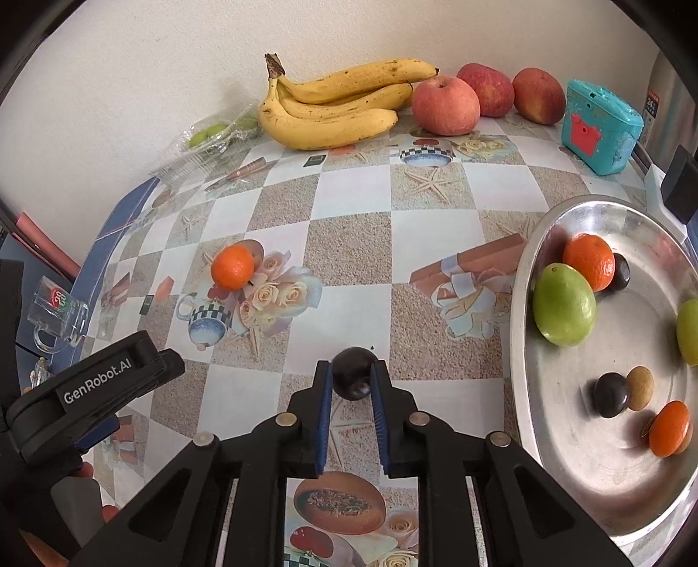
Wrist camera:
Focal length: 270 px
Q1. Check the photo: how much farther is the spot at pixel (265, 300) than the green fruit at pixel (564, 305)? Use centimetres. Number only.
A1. 9.5

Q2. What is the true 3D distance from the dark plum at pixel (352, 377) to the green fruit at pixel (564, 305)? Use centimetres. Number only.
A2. 11.3

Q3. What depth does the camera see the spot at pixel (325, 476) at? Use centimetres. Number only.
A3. 12.8

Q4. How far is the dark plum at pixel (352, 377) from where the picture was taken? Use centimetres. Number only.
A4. 13.1

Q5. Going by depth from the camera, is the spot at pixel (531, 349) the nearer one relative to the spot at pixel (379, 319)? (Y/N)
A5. Y

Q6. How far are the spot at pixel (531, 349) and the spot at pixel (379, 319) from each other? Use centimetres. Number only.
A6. 9.2

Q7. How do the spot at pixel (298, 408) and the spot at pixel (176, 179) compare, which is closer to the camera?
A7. spot at pixel (298, 408)

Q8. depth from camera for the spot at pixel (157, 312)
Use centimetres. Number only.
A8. 22.7

